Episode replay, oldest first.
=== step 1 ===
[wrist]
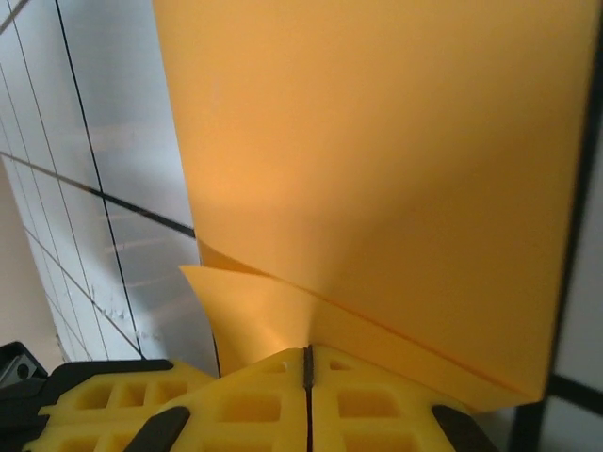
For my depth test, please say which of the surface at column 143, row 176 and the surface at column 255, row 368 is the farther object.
The surface at column 143, row 176.
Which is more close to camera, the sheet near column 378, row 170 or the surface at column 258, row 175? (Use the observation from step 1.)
The sheet near column 378, row 170.
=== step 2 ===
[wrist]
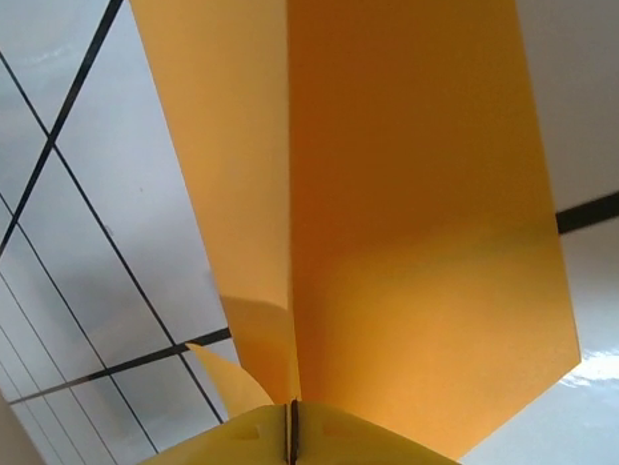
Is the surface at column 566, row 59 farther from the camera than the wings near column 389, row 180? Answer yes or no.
No.
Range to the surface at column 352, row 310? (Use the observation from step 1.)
~8.0 centimetres.
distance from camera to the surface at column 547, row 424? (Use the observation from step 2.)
~11.1 centimetres.
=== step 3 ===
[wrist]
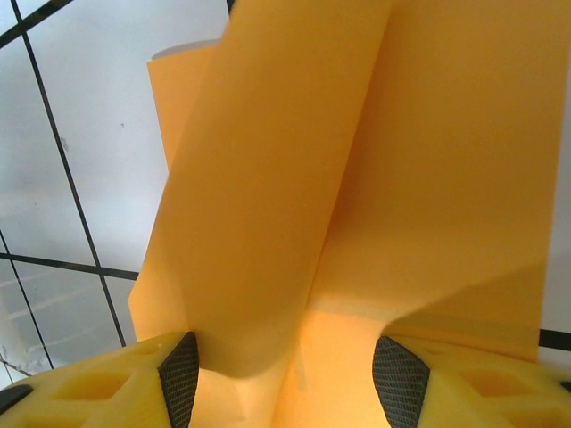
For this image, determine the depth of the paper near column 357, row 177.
~8.0 centimetres.
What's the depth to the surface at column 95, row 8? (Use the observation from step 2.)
~15.2 centimetres.
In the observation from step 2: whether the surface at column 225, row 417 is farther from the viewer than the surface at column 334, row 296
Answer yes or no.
Yes.
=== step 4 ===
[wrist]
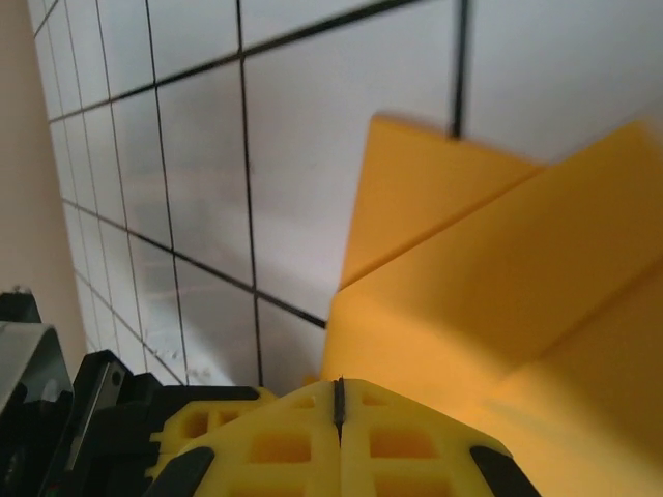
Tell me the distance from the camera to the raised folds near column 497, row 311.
~9.8 centimetres.
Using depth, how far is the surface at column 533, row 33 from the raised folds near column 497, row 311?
~6.1 centimetres.
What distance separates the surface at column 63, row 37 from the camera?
~38.7 centimetres.
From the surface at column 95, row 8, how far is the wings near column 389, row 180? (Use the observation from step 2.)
~10.8 centimetres.
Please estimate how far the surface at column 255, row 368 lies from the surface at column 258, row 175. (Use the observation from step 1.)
~4.5 centimetres.
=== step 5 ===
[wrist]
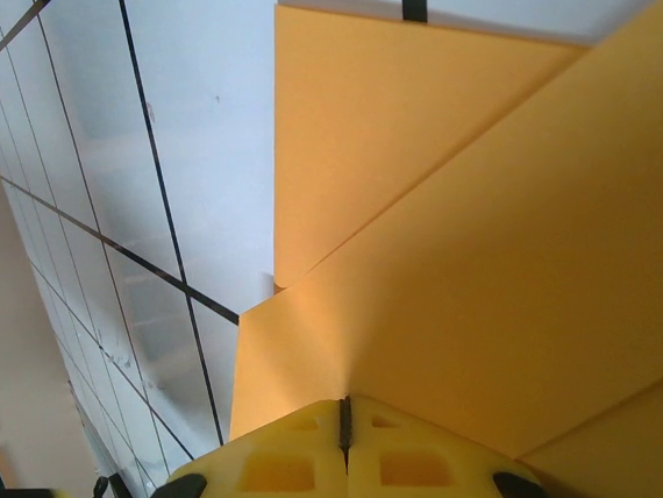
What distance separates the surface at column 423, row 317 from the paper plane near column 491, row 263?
~1.6 centimetres.
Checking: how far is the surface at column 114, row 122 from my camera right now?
~15.7 centimetres.
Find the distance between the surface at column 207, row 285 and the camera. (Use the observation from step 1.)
~12.6 centimetres.
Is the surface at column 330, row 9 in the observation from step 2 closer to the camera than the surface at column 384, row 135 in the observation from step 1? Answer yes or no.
No.
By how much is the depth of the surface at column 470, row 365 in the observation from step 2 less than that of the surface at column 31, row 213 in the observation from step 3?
6.4 centimetres.
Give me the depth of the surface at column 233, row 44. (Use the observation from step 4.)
~16.5 centimetres.
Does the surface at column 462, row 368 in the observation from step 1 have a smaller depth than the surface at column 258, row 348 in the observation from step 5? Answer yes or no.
Yes.
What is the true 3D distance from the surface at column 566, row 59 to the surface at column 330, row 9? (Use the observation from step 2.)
~4.0 centimetres.
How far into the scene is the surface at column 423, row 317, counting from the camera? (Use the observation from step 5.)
~7.0 centimetres.
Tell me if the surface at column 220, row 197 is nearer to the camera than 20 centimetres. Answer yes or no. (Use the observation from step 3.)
Yes.
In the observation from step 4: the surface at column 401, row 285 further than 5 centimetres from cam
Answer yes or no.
Yes.
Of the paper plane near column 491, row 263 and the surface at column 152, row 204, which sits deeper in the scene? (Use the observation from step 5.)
The surface at column 152, row 204.
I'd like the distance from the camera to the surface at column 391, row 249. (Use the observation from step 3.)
~8.1 centimetres.
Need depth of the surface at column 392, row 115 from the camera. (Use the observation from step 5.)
~6.4 centimetres.
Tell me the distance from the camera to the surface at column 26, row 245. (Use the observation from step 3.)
~19.1 centimetres.
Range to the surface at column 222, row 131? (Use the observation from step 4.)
~18.4 centimetres.
